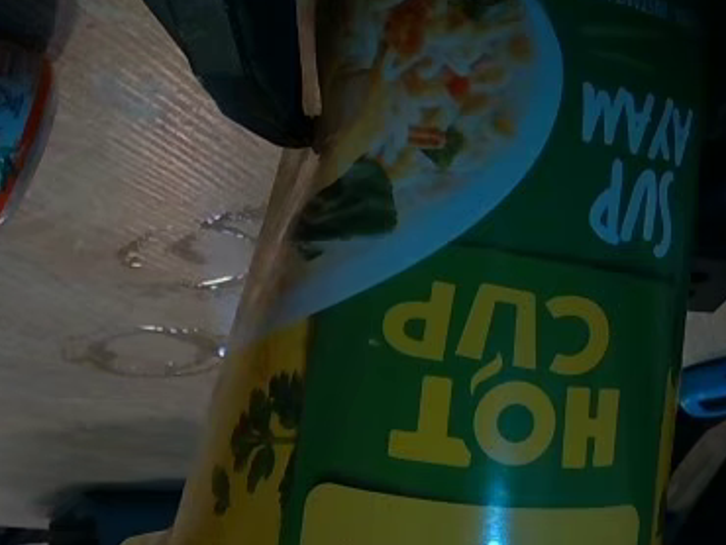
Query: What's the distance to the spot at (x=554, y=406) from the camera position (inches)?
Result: 3.2in.
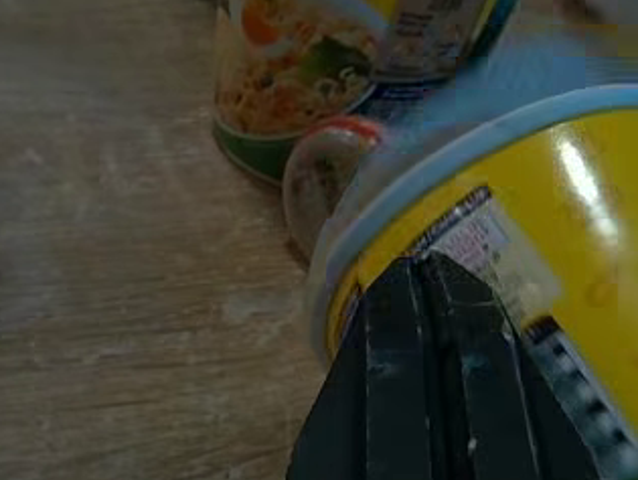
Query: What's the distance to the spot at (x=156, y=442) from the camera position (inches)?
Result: 6.7in.
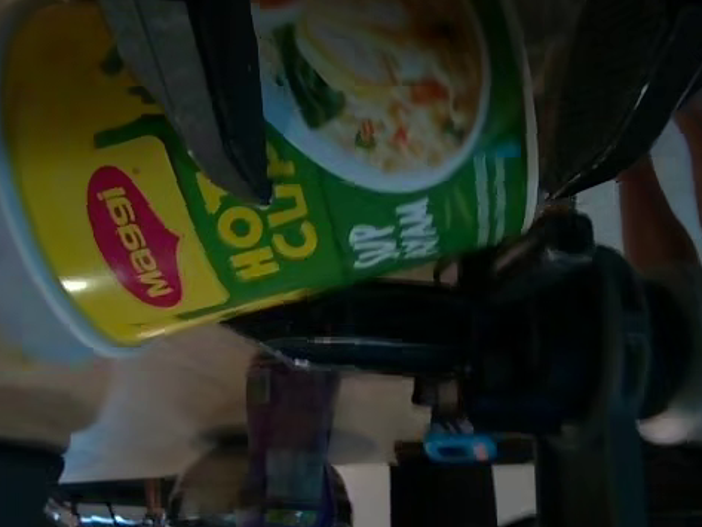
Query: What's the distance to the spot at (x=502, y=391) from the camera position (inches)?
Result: 5.7in.
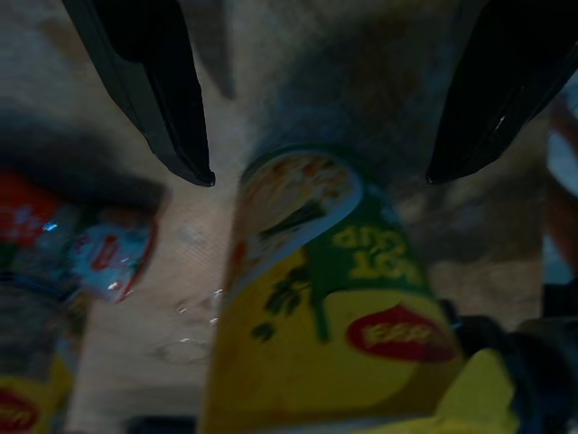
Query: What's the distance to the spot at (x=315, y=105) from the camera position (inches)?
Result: 5.4in.
